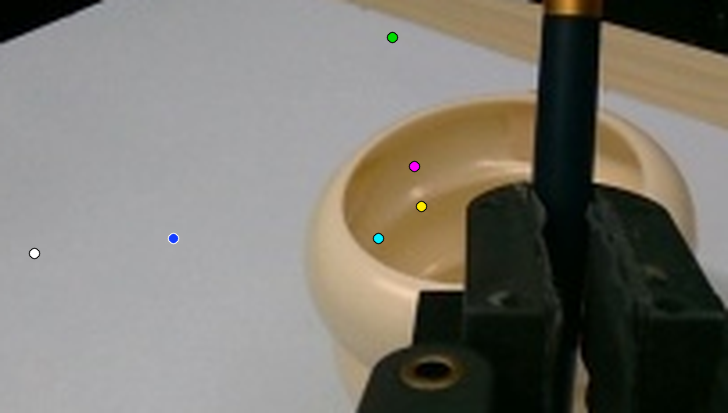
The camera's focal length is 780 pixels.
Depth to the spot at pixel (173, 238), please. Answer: That's 37.8 centimeters.
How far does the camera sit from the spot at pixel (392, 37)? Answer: I'd estimate 49.0 centimeters.
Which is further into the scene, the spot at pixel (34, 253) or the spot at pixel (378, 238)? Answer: The spot at pixel (34, 253) is further.
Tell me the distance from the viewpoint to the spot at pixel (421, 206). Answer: Its depth is about 24.7 centimeters.
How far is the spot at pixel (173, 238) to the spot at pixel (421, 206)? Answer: It comes to 16.8 centimeters.
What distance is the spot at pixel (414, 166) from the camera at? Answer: It's 23.7 centimeters away.
